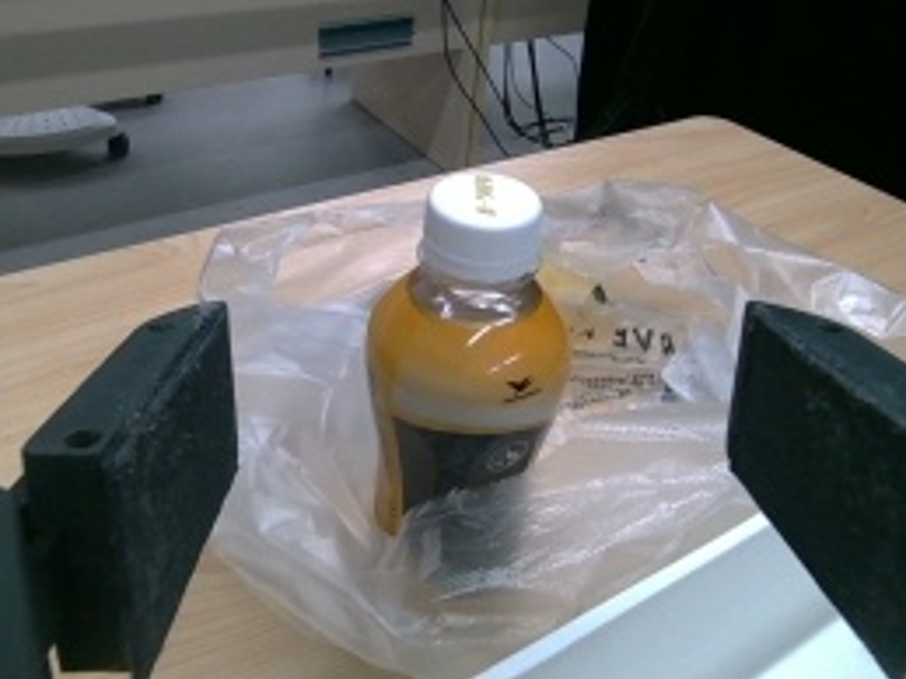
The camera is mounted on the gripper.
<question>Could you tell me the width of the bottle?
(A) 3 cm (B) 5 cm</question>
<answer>B</answer>
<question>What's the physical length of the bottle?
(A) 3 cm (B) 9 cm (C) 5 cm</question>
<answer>B</answer>
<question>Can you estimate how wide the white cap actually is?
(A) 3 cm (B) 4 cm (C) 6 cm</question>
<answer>A</answer>
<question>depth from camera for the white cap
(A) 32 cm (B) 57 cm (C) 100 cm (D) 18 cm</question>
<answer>D</answer>
